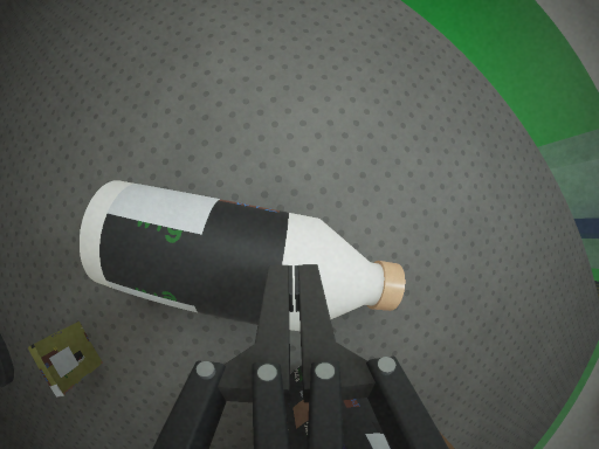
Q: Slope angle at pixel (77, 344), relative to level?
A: 90 degrees
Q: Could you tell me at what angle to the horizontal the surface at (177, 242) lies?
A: 13 degrees
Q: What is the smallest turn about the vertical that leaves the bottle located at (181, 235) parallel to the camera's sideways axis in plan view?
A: 11 degrees
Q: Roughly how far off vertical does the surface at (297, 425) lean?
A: 0 degrees
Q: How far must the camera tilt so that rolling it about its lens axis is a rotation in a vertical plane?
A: 84 degrees
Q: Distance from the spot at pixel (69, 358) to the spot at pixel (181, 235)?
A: 154 millimeters
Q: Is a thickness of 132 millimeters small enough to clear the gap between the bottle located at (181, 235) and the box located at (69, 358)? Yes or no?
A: no
